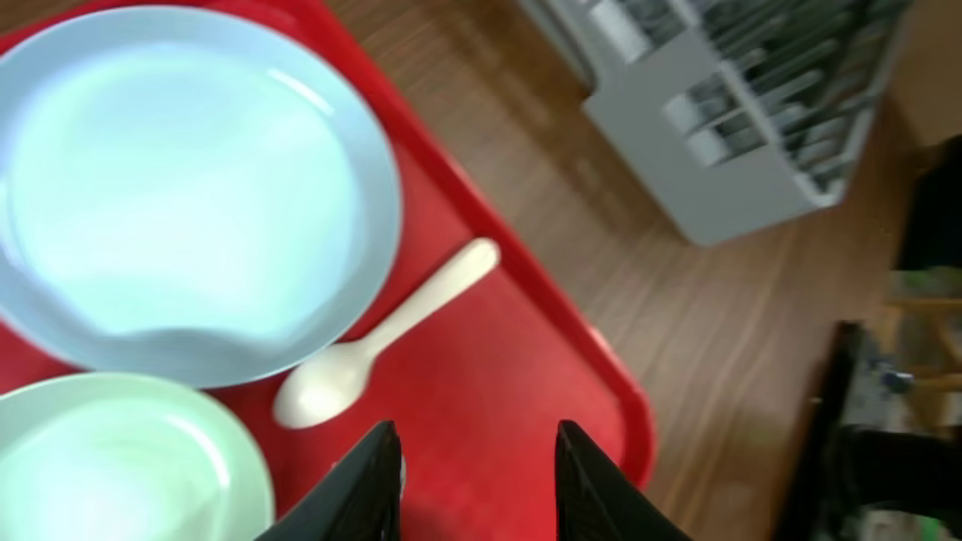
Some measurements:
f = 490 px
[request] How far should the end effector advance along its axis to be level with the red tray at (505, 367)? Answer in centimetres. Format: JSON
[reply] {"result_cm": 18.1}
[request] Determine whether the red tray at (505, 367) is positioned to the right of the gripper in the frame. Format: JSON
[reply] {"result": true}
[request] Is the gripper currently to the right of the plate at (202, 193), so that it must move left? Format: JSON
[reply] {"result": true}
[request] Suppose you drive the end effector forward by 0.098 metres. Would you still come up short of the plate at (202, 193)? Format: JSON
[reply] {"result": true}
